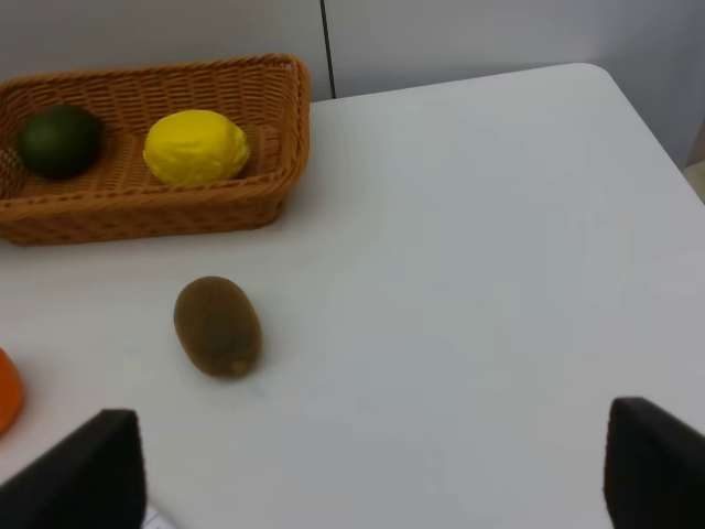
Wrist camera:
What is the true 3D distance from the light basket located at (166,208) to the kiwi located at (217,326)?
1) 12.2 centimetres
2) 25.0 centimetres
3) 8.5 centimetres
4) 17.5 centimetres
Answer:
1) 12.2 centimetres
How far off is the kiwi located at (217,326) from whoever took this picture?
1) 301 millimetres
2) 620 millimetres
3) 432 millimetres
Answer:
3) 432 millimetres
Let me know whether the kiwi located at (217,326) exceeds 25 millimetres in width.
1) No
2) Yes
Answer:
2) Yes
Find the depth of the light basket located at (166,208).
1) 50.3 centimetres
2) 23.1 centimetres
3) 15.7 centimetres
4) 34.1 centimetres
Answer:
1) 50.3 centimetres
